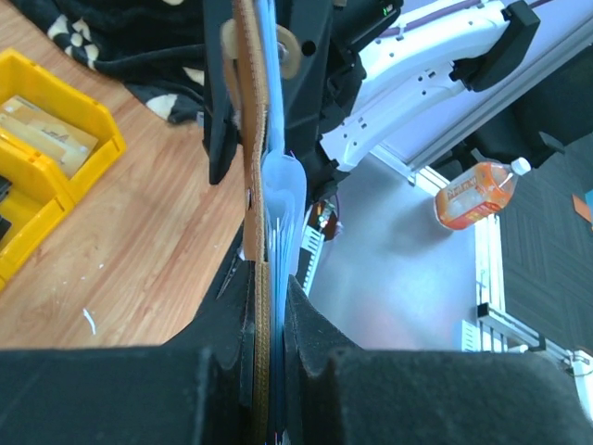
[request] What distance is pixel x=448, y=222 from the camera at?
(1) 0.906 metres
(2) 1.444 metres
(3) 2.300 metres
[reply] 1
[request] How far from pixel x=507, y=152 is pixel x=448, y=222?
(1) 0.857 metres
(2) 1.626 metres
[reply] 2
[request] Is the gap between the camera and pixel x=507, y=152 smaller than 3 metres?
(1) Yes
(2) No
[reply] 1
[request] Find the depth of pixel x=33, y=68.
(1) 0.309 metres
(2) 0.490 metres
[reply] 2
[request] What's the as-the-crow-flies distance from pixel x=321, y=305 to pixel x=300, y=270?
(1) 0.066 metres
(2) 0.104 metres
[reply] 1
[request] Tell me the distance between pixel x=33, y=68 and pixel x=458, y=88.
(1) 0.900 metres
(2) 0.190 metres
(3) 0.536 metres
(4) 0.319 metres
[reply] 3
